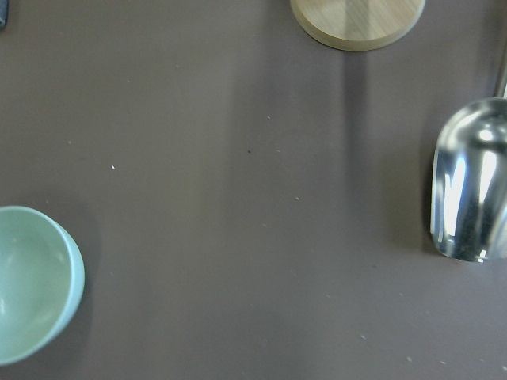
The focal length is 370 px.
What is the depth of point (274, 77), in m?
0.405
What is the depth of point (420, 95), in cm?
38.5
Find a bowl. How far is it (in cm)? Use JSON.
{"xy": [41, 261], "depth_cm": 37.9}
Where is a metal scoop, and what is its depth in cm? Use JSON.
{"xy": [469, 186], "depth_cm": 33.8}
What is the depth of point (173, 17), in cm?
43.5
